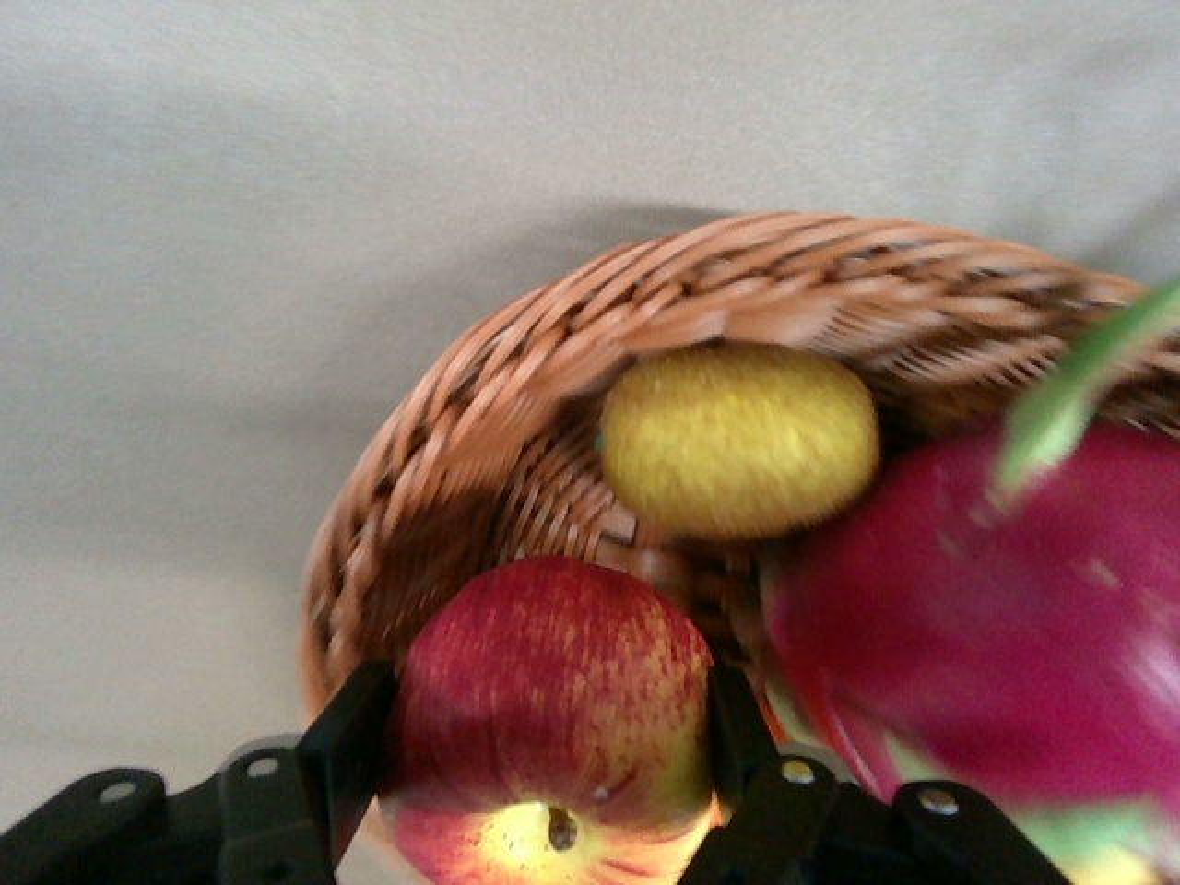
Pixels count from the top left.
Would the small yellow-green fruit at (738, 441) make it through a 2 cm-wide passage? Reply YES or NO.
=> NO.
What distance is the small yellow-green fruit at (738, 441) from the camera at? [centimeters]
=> 15.5 cm.
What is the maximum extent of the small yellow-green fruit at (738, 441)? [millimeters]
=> 67 mm.
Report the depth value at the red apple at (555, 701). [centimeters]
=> 13.1 cm.
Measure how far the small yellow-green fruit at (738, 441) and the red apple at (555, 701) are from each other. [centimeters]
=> 6.6 cm.
